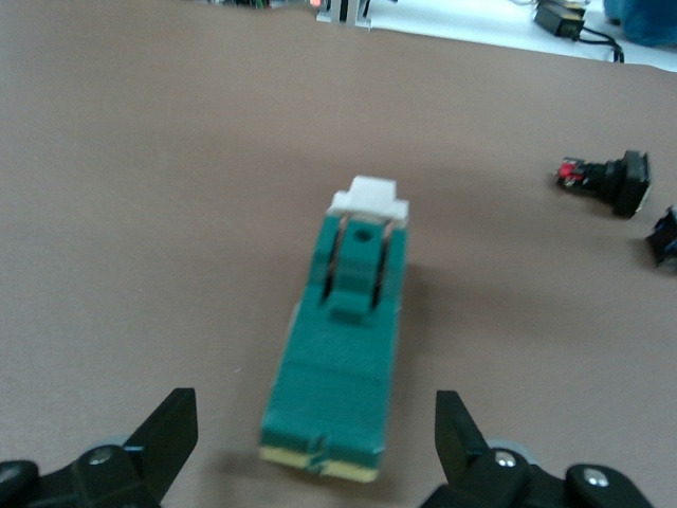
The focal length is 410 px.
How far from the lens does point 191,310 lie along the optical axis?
0.21 m

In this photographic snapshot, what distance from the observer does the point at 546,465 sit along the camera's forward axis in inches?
6.77

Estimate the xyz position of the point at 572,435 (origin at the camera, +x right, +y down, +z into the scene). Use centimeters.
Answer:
(10.4, 8.0, 18.3)

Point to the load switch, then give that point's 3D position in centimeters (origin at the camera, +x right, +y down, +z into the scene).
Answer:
(344,329), at (0.1, 3.0, 17.4)

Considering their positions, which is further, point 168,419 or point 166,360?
point 166,360

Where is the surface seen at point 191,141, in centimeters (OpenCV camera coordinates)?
(-11.9, -9.3, 32.4)

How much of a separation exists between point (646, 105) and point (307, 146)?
44.5 centimetres

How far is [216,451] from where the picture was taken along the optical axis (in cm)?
16.2

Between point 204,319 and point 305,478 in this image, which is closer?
point 305,478

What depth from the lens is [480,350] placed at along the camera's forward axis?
0.21 meters

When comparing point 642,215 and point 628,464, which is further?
point 642,215

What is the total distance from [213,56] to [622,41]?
0.76m

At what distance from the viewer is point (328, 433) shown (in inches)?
5.61

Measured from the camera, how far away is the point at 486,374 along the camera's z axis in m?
0.20

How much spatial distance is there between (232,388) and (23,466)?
0.08 meters

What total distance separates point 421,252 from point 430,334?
0.06 m

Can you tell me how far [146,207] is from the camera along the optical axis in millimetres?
261

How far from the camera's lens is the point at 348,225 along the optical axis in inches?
7.69
